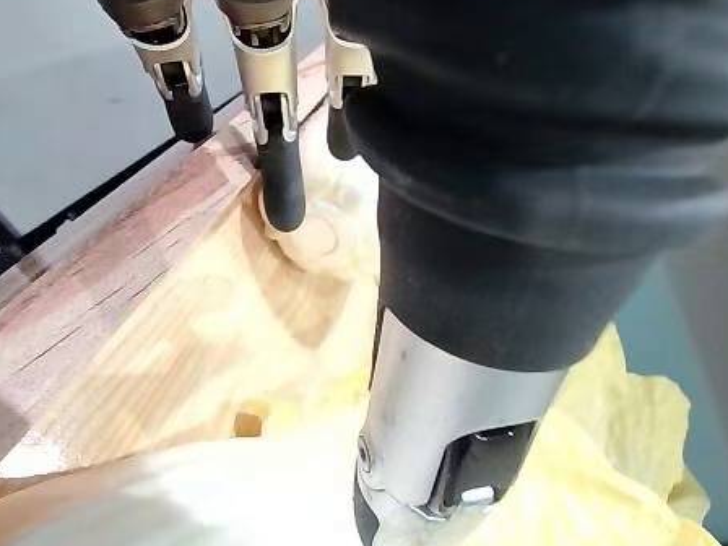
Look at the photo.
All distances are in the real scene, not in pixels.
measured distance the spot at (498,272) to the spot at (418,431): 4 centimeters
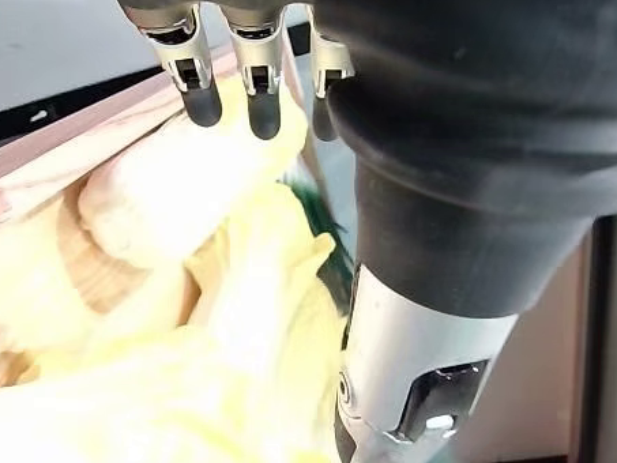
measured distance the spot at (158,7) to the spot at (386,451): 13 centimeters
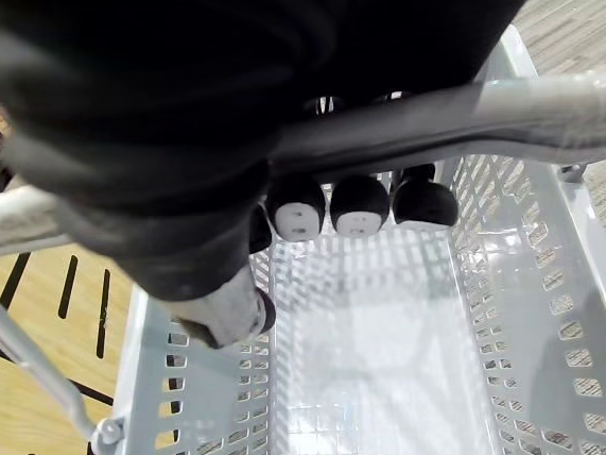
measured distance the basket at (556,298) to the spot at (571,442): 8 centimeters
